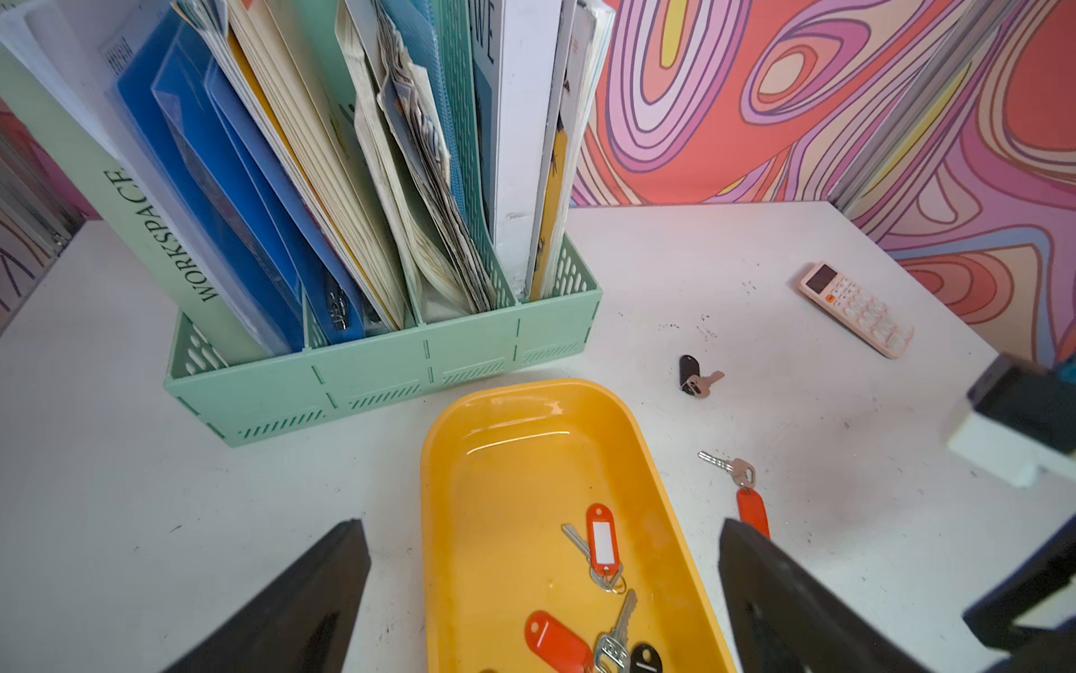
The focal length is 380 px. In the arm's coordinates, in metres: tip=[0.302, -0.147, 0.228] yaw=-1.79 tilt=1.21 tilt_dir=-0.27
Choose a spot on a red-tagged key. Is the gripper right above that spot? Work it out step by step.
Red-tagged key: pixel (599, 517)
Spot straight below the gripper: (495, 638)
Error right in the image ≈ 0.080 m
Error up in the image ≈ 0.075 m
Image right, in the arm's axes = (cos(yaw), sin(yaw)) = (cos(-1.79), sin(-1.79)) = (-0.217, -0.976)
Image up, in the arm's axes = (-sin(yaw), cos(yaw)) = (0.976, -0.217)
Move = error right × image right + error up × image up = 0.080 × (-0.217, -0.976) + 0.075 × (0.976, -0.217) = (0.056, -0.094) m
Goal = tip + move = (0.302, -0.147) + (0.056, -0.094) = (0.358, -0.241) m
Distance to move = √(0.056² + (-0.094)²) = 0.109 m
Lined up (within 0.02 m)? 0.109 ≥ 0.02, so no
